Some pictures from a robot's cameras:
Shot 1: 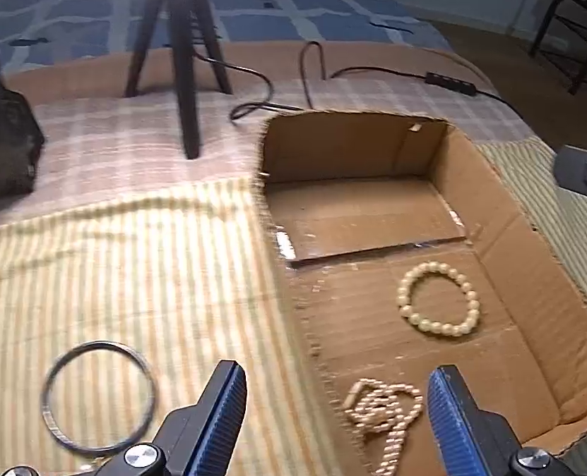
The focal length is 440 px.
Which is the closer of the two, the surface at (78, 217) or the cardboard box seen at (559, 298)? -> the cardboard box seen at (559, 298)
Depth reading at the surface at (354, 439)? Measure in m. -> 0.161 m
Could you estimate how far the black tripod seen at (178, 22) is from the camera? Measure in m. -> 0.316 m
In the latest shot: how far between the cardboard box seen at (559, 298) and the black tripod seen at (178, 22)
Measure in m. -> 0.352 m
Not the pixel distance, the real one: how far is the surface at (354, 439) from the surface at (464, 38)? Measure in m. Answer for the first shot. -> 1.925 m
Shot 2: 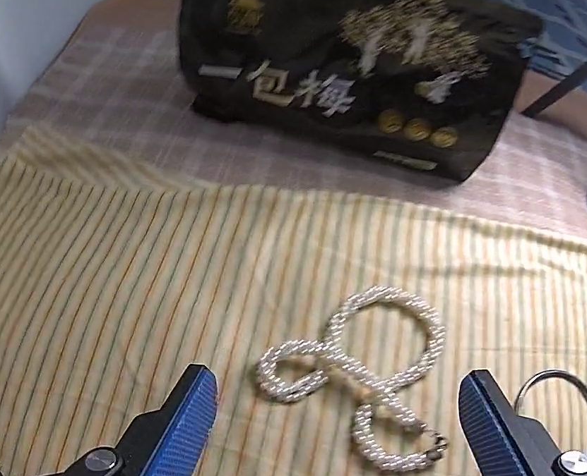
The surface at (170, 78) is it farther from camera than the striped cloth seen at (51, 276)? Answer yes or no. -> yes
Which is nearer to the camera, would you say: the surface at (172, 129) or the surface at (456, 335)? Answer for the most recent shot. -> the surface at (456, 335)
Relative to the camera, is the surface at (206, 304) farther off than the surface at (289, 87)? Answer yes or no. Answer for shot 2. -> no
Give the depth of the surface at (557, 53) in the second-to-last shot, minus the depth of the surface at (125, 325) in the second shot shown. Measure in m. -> 1.584 m
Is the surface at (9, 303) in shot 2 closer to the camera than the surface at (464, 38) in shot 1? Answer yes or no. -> yes
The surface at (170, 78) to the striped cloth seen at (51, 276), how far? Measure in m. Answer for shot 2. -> 0.209 m
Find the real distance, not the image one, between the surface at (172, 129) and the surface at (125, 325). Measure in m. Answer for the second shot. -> 0.164 m
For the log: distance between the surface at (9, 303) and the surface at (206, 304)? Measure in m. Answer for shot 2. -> 0.126 m
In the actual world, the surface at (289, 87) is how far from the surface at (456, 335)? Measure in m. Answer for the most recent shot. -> 0.200 m
